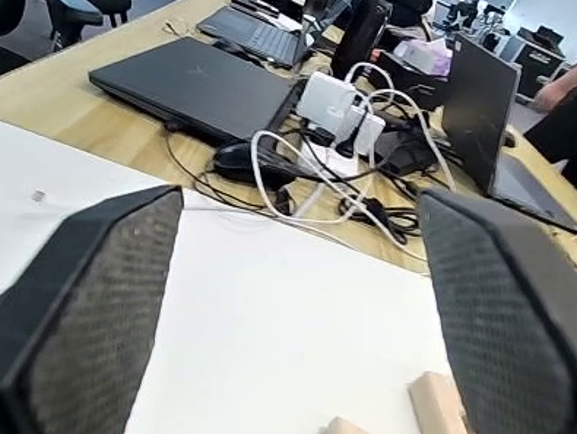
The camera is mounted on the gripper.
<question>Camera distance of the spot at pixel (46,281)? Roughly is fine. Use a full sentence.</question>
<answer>From the viewpoint of this photo, the spot at pixel (46,281) is 0.06 m away.</answer>
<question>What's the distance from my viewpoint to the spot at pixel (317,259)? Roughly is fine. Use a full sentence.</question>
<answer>The camera is separated from the spot at pixel (317,259) by 0.47 m.</answer>
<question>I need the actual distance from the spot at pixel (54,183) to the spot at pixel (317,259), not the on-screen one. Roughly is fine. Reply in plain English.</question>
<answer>Straight-line distance, the spot at pixel (54,183) to the spot at pixel (317,259): 0.26 m.</answer>
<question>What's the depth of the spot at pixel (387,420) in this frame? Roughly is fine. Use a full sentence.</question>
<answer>The distance between the camera and the spot at pixel (387,420) comes out to 0.34 m.</answer>
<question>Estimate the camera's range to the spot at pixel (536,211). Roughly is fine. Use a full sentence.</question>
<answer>The spot at pixel (536,211) lies at roughly 0.87 m from the camera.</answer>
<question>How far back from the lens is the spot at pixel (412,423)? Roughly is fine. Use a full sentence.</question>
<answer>The image puts the spot at pixel (412,423) at a depth of 0.35 m.</answer>
